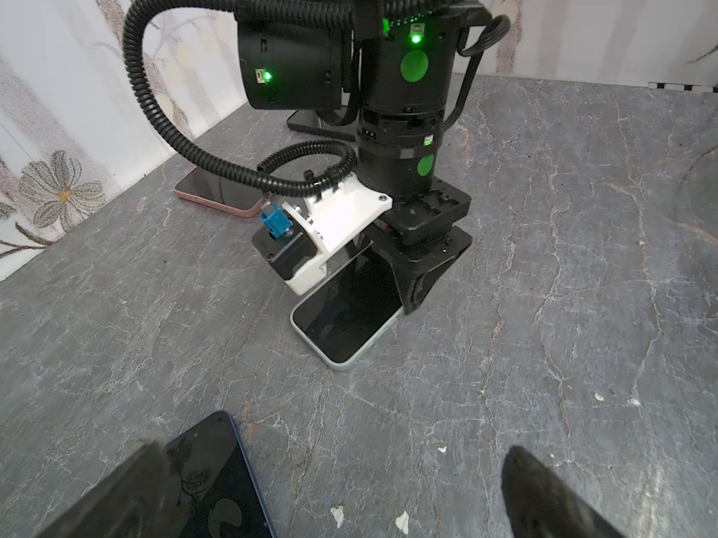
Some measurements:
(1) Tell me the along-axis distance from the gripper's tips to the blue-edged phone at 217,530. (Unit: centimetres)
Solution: 6.4 cm
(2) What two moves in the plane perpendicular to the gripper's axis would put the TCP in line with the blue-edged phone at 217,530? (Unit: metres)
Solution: left 0.071 m, then down 0.157 m
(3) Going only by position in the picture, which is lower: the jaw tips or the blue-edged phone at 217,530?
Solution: the blue-edged phone at 217,530
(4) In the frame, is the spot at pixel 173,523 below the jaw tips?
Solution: yes
